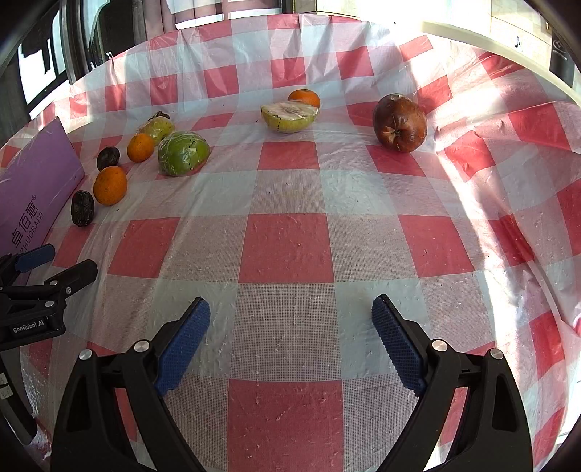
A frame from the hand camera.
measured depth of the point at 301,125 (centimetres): 22
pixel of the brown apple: 399,123
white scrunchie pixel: No white scrunchie in view.
